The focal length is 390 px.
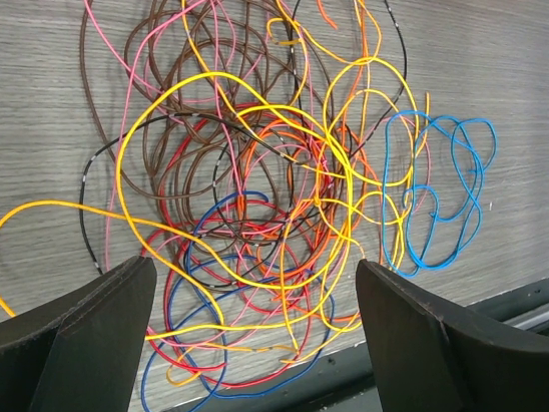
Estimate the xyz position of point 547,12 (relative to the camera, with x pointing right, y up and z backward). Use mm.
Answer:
(293, 208, -436)

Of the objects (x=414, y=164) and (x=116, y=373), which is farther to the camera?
(x=414, y=164)

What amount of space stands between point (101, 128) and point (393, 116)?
204 millimetres

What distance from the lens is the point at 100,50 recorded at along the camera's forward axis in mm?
208

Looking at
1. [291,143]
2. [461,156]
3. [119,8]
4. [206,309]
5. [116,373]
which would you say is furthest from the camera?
[461,156]

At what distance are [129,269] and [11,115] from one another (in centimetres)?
12.2

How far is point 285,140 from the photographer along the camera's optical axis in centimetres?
26.6

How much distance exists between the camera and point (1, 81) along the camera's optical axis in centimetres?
18.5

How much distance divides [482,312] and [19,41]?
1.537 feet

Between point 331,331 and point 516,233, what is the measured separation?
262 mm

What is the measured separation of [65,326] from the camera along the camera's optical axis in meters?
0.080

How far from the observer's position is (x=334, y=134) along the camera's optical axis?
0.288 m

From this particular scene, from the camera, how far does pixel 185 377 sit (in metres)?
0.239

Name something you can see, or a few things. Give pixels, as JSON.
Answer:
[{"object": "cables", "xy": [253, 169]}]

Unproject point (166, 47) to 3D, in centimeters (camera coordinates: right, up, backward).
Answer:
(-6.2, 9.0, -22.5)

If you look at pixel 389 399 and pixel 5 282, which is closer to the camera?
pixel 389 399

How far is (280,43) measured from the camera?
26.1 centimetres

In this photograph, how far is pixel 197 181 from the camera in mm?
238
